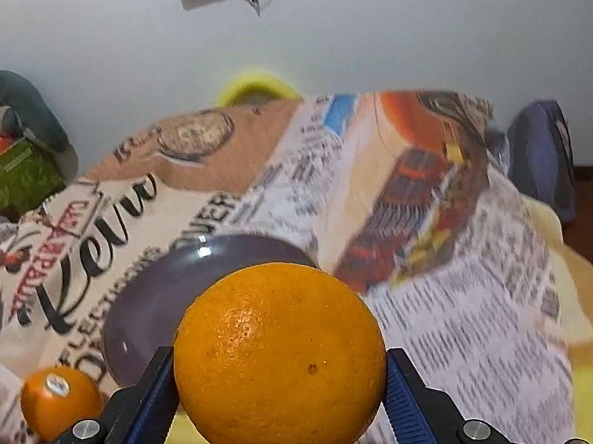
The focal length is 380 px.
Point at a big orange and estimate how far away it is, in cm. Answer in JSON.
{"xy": [277, 350], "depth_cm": 9.3}
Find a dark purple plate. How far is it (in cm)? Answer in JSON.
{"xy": [144, 317], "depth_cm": 32.3}
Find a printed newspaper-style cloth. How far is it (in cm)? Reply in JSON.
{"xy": [382, 184], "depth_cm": 41.5}
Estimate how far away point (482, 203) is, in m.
0.374
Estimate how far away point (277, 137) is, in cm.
57.7
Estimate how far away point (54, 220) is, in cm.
49.6
